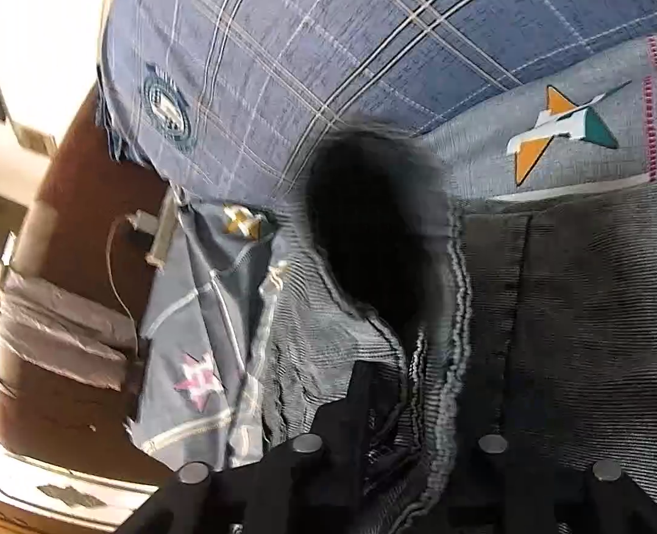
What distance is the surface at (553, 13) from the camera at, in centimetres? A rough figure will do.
17 centimetres

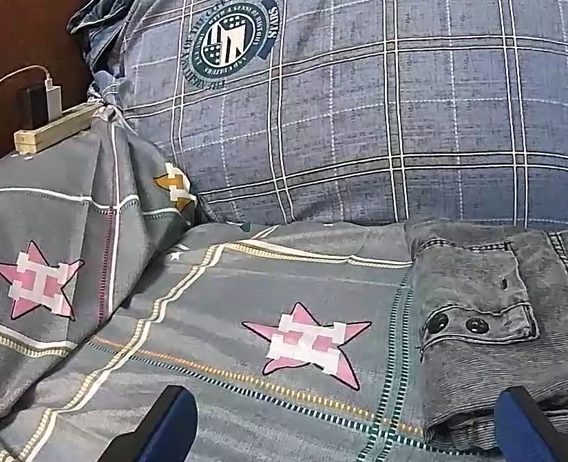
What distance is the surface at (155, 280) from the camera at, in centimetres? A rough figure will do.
46 centimetres

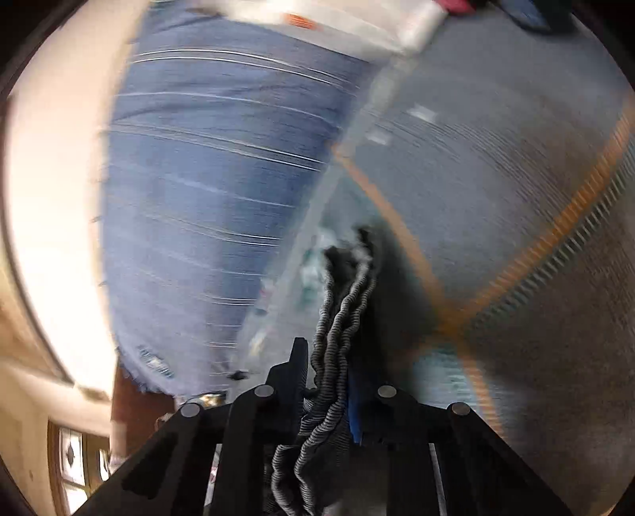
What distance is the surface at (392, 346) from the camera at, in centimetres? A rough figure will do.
13 centimetres

